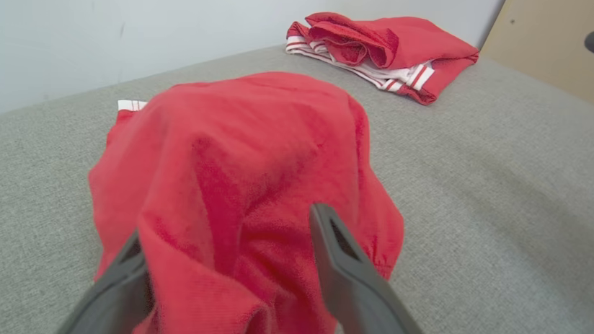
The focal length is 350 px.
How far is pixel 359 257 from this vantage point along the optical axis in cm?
8.4

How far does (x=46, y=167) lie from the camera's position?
0.666ft

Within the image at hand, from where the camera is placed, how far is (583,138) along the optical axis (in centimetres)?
38.2

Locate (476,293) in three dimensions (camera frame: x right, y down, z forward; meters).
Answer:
(0.097, 0.070, 0.208)

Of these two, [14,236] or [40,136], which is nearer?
[14,236]

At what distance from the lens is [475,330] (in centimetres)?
19.1

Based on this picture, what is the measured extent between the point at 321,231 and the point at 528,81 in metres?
0.495

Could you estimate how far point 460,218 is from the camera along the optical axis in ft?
0.812

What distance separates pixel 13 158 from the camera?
206 mm

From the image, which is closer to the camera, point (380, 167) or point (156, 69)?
point (380, 167)

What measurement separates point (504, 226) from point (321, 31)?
0.853 feet

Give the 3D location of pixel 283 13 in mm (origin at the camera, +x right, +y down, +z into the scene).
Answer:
(-24, -264, 617)

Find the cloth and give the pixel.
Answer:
(236,168)

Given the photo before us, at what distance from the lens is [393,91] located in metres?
0.366

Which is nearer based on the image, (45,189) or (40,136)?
(45,189)

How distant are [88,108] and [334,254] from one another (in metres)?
0.275

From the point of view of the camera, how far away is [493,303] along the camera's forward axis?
20.6 centimetres

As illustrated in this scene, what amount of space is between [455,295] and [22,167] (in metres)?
0.270
